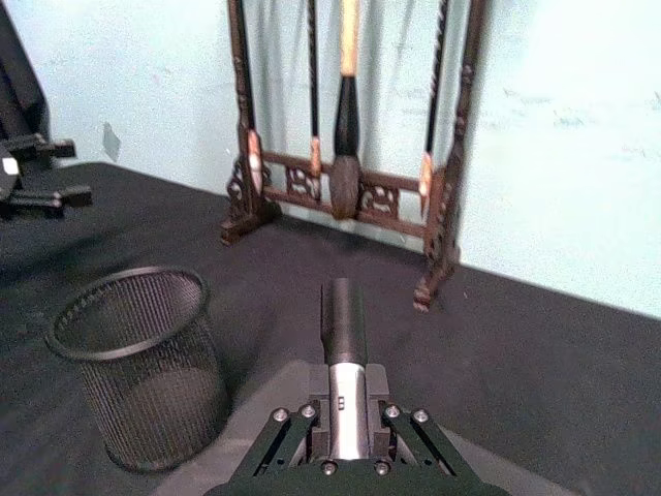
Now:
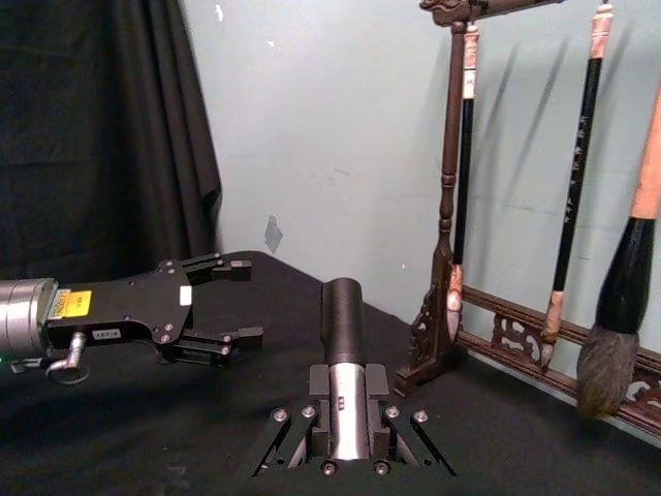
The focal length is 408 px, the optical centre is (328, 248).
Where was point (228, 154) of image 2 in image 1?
[45, 59]
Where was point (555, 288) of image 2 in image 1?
[313, 137]
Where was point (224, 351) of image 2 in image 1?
[56, 205]
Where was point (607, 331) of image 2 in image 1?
[338, 156]
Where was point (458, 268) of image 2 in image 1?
[253, 133]
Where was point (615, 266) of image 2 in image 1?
[338, 111]
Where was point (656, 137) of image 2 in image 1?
[346, 18]
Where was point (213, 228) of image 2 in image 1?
hidden
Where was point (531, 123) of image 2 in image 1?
[298, 15]
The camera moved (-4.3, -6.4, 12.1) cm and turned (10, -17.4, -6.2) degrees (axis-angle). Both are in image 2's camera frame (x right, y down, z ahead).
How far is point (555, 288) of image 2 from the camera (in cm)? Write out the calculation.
In image 1: (313, 137)
Lens distortion: small
With the camera's turn undone = (313, 137) rotated by (-10, 17.4, 6.2) degrees = (447, 214)
Disparity in x = 447 − 555 = -108 px
Pixels from centre = 447 − 328 = 119 px
Depth = (focal length × move right − pixels from centre × move ahead) / disparity = (408 × (-4.3) − 119 × 12.1) / (-108) = (-1754.4 − 1439.9) / (-108) = -3194.3 / (-108) = 29.6 cm
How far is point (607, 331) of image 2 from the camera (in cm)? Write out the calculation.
In image 1: (338, 156)
Lens distortion: small
With the camera's turn undone = (338, 156) rotated by (-10, 17.4, 6.2) degrees = (472, 235)
Disparity in x = 472 − 607 = -135 px
Pixels from centre = 472 − 328 = 144 px
Depth = (focal length × move right − pixels from centre × move ahead) / disparity = (408 × (-4.3) − 144 × 12.1) / (-135) = (-1754.4 − 1742.4) / (-135) = -3496.8 / (-135) = 25.9 cm
